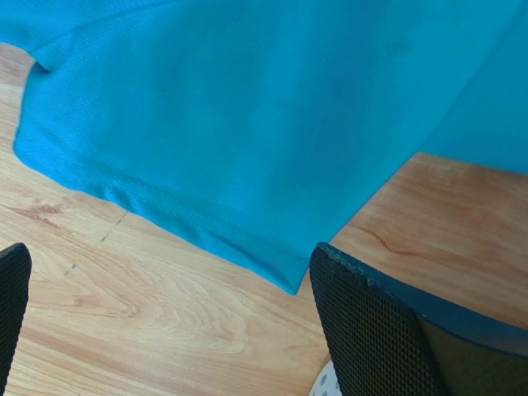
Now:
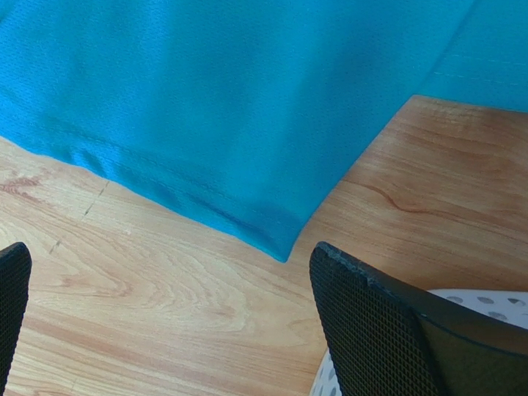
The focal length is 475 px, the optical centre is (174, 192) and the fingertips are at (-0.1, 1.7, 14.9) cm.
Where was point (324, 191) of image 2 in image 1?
[331, 232]
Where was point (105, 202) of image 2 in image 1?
[122, 231]
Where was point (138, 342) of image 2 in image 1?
[142, 360]
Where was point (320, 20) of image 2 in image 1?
[336, 85]
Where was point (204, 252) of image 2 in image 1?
[210, 281]
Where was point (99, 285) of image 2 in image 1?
[109, 306]
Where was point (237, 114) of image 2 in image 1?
[256, 161]
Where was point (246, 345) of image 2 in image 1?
[243, 367]
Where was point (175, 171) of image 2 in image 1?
[197, 208]
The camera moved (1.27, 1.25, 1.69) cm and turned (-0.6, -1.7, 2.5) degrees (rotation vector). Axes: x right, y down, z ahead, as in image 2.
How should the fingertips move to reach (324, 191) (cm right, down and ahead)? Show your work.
Same point in image 1: (331, 232)
Lens distortion: small
Corrected for the turn = (331, 232) rotated by (0.6, 1.7, -2.5) degrees = (348, 220)
Parallax in y = 220 − 191 = 29 px
Pixels from centre = 220 − 192 = 28 px
Depth = (focal length × move down − pixels from centre × move ahead) / parallax = (475 × 1.25 − 28 × 1.69) / 29 = (593.75 − 47.32) / 29 = 546.43 / 29 = 18.8 cm
Right of the camera = (x − centre x) × depth / focal length = (324 − 174) × 18.8 / 475 = 5.9 cm
Down from the camera = (y − centre y) × depth / focal length = (191 − 192) × 18.8 / 475 = 0.0 cm
From the fingertips = (right, down, depth) − fingertips = (5.9, 0.0, 18.8) − (-0.1, 1.7, 14.9) = (6.0, -1.7, 3.9) cm
Between the fingers? no
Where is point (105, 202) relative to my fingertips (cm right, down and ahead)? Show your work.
Same point in image 1: (122, 231)
Lens distortion: small
Corrected for the turn = (122, 231) rotated by (0.6, 1.7, -2.5) degrees = (138, 228)
Parallax in x = 138 − 105 = 33 px
Pixels from centre = 138 − 174 = -36 px
Depth = (focal length × move right − pixels from centre × move ahead) / parallax = (475 × 1.27 − (-36) × 1.69) / 33 = (603.25 − (-60.84)) / 33 = 664.09 / 33 = 20.1 cm
Right of the camera = (x − centre x) × depth / focal length = (105 − 174) × 20.1 / 475 = -2.9 cm
Down from the camera = (y − centre y) × depth / focal length = (202 − 192) × 20.1 / 475 = 0.4 cm
From the fingertips = (right, down, depth) − fingertips = (-2.9, 0.4, 20.1) − (-0.1, 1.7, 14.9) = (-2.8, -1.3, 5.2) cm
Between the fingers? no
